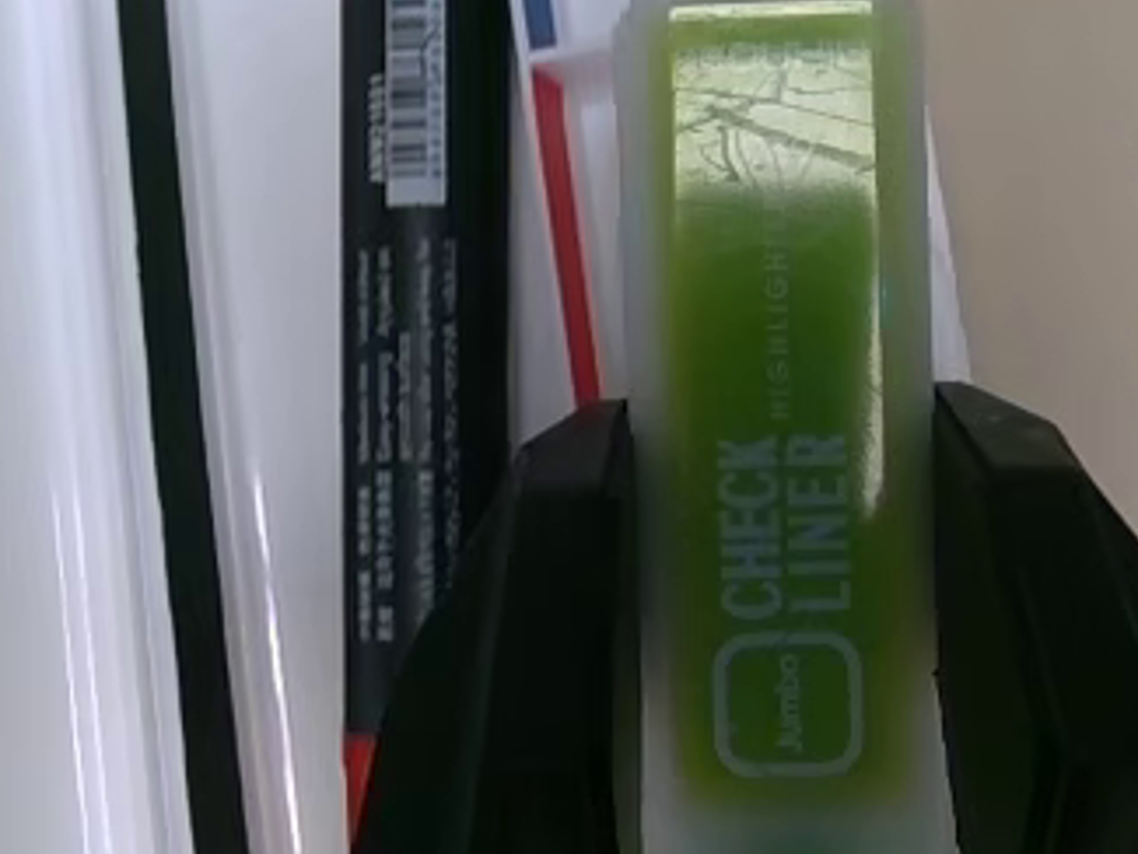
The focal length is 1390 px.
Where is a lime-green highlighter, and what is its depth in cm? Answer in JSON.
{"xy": [782, 348], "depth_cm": 10.9}
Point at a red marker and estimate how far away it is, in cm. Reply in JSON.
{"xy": [414, 285], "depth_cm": 14.4}
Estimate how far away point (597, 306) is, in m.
0.15
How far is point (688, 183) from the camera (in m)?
0.11
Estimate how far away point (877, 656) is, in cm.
11.1
